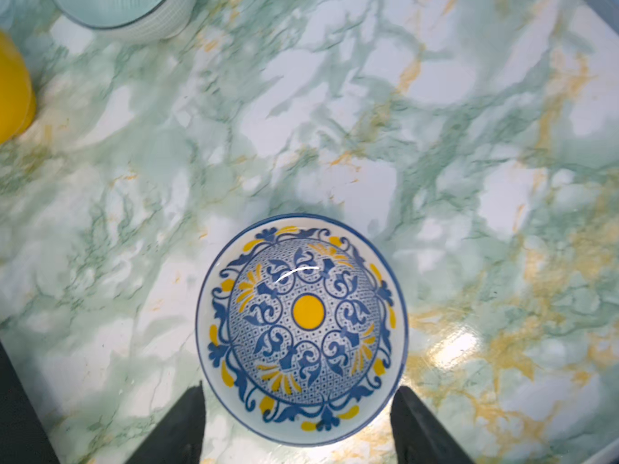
Measured sideways from the fingers, the position of the blue-yellow patterned bowl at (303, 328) is 9 mm to the right.
Moving straight along its axis, the tool tip reaches the level of the blue-yellow patterned bowl after 101 mm.
